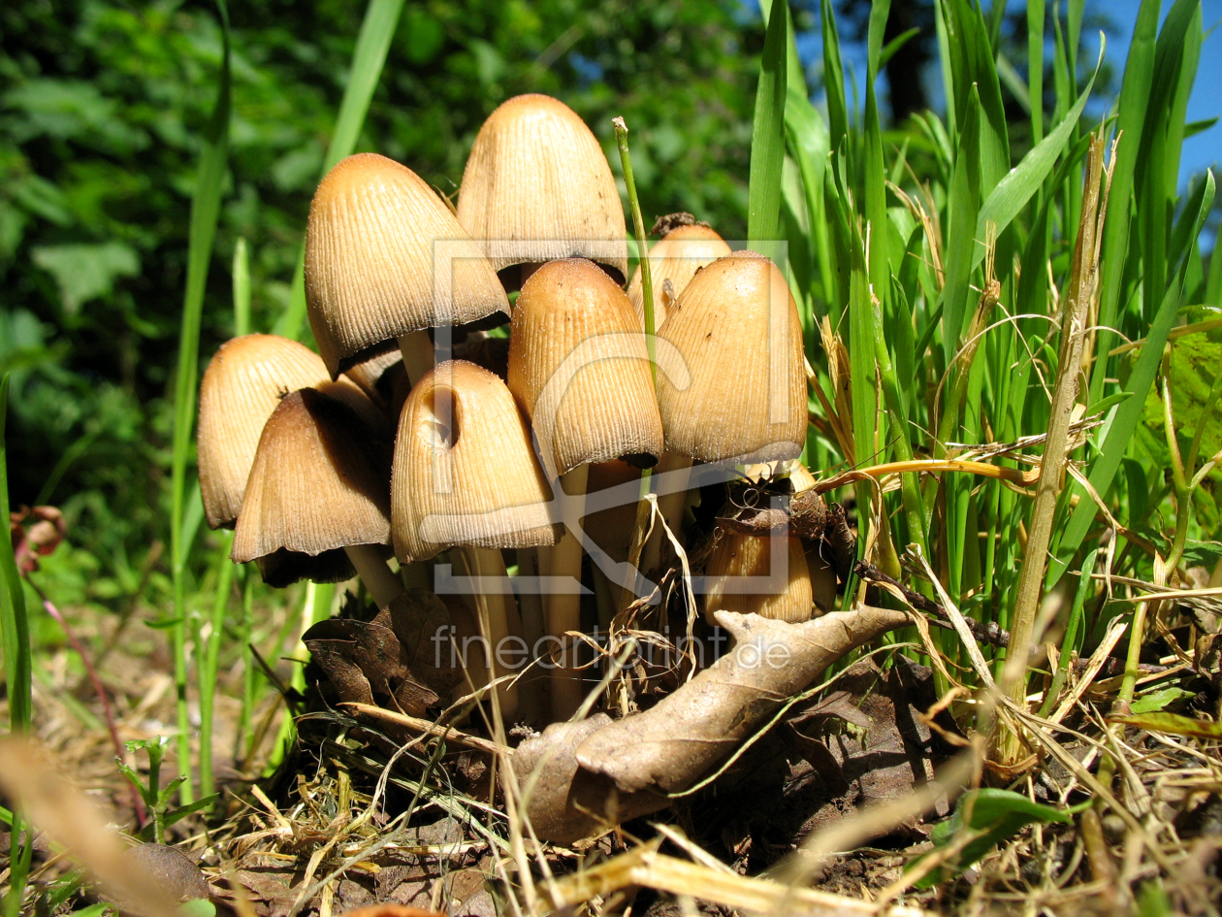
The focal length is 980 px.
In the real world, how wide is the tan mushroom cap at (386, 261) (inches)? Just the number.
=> 1
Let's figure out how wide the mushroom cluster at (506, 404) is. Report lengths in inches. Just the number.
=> 4
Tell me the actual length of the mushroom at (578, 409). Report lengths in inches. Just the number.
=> 3
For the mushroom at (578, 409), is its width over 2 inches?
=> no
